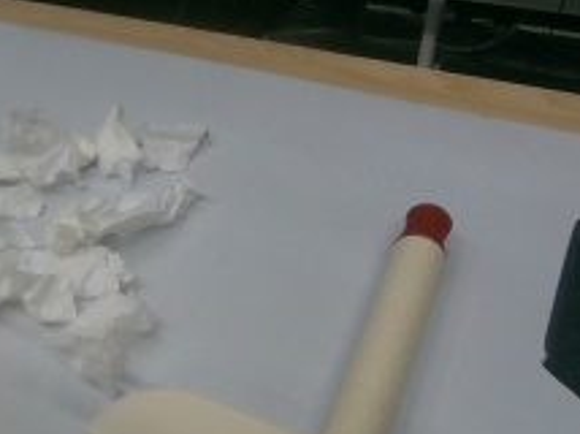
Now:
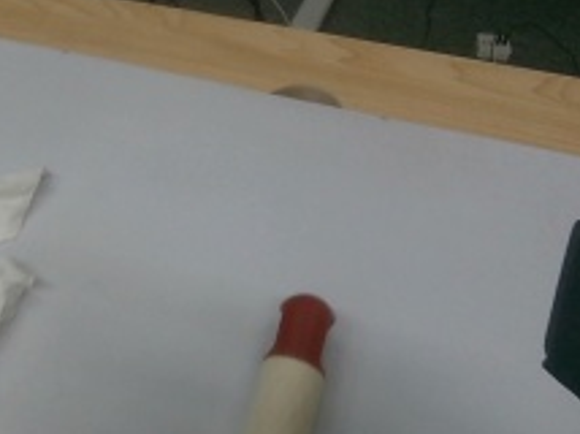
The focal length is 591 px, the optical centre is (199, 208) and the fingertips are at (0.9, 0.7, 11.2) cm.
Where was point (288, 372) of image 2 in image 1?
[418, 245]
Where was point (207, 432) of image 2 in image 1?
[346, 292]
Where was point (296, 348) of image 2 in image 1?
[424, 232]
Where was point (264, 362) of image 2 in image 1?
[395, 242]
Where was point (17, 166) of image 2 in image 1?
[187, 120]
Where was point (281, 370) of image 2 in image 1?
[412, 243]
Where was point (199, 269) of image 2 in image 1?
[334, 196]
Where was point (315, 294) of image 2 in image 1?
[437, 204]
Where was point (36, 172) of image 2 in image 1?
[202, 127]
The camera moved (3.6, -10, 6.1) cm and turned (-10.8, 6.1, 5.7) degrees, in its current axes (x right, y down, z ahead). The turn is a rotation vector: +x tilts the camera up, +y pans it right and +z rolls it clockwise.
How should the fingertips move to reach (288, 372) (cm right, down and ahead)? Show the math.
Same point in image 1: (418, 245)
Lens distortion: small
Without the rotation = (418, 245) rotated by (10.8, -6.1, -5.7) degrees = (348, 115)
Parallax in y = 115 - 372 = -257 px
Pixels from centre = 115 - 208 = -93 px
Depth = (focal length * move down - pixels from centre * move ahead) / parallax = (591 * (-10) - (-93) * 6.1) / (-257) = (-5910 - (-567.3)) / (-257) = -5342.7 / (-257) = 20.8 cm
Right of the camera = (x - centre x) * depth / focal length = (288 - 199) * 20.8 / 591 = 3.1 cm
Down from the camera = (y - centre y) * depth / focal length = (372 - 208) * 20.8 / 591 = 5.8 cm
From the fingertips = (right, down, depth) - fingertips = (3.1, 5.8, 20.8) - (0.9, 0.7, 11.2) = (2.2, 5.1, 9.6) cm
If I closed now, would that point be between the fingertips? no
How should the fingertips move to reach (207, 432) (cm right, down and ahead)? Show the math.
Same point in image 1: (346, 292)
Lens distortion: small
Without the rotation = (346, 292) rotated by (10.8, -6.1, -5.7) degrees = (282, 168)
Parallax in y = 168 - 432 = -264 px
Pixels from centre = 168 - 208 = -40 px
Depth = (focal length * move down - pixels from centre * move ahead) / parallax = (591 * (-10) - (-40) * 6.1) / (-264) = (-5910 - (-244)) / (-264) = -5666 / (-264) = 21.5 cm
Right of the camera = (x - centre x) * depth / focal length = (207 - 199) * 21.5 / 591 = 0.3 cm
Down from the camera = (y - centre y) * depth / focal length = (432 - 208) * 21.5 / 591 = 8.1 cm
From the fingertips = (right, down, depth) - fingertips = (0.3, 8.1, 21.5) - (0.9, 0.7, 11.2) = (-0.6, 7.4, 10.3) cm
If I closed now, would that point be between the fingertips? no
